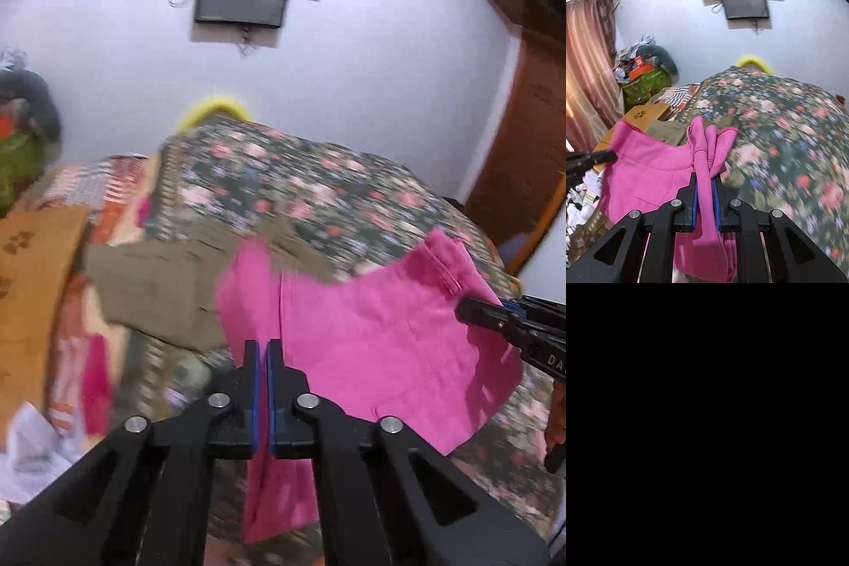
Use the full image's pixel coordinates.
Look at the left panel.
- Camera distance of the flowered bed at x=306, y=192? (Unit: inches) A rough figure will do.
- Depth: 20in.
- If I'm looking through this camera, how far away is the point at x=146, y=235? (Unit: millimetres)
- Depth: 391mm.
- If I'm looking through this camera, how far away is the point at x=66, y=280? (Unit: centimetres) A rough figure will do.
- Somewhere near 34cm.
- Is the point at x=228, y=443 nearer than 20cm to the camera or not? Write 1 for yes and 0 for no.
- 1
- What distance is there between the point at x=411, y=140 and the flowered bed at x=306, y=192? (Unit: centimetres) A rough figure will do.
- I'd say 157cm.
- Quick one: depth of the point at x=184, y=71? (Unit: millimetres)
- Its depth is about 909mm.
